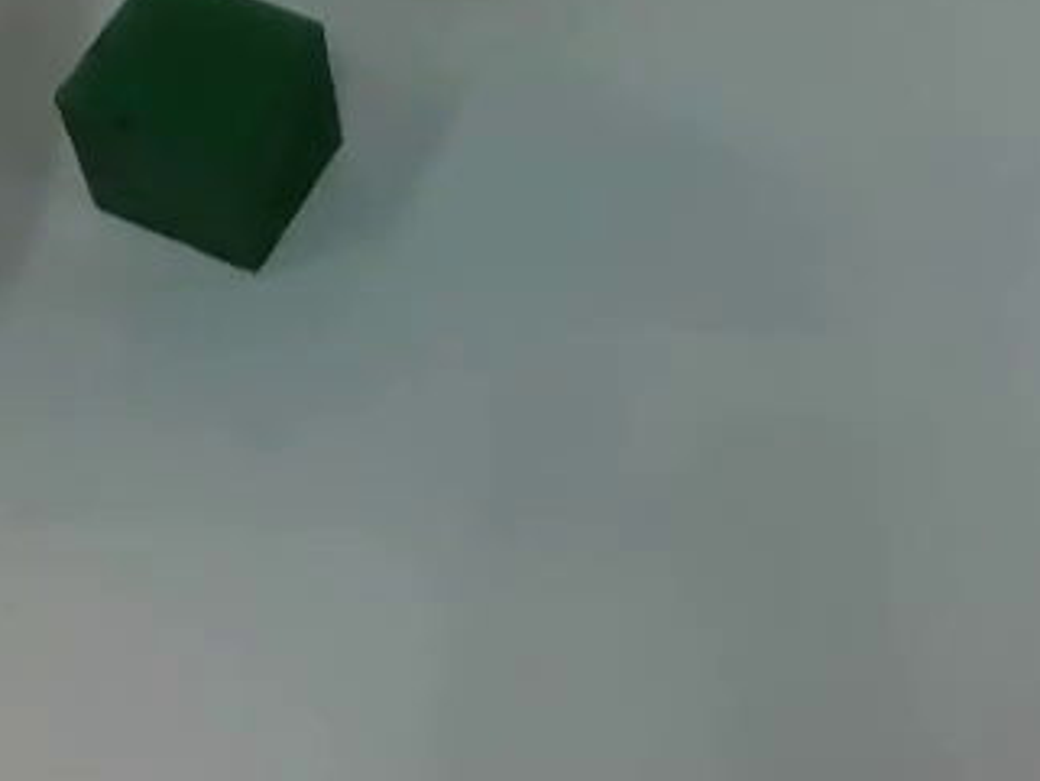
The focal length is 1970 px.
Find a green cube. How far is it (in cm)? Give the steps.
Position in the image: (202, 121)
Opposite edges: (80, 62), (326, 164)
Apparent span = √((326 - 80)² + (164 - 62)²) = 266 px
Physical span ≈ 6.8 cm
Distance from the camera = focal length × physical span / apparent span = 1970 × 6.8 / 266 = 50.4 cm
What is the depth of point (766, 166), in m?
0.530
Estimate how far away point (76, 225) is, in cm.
52.5
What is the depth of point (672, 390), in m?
0.498
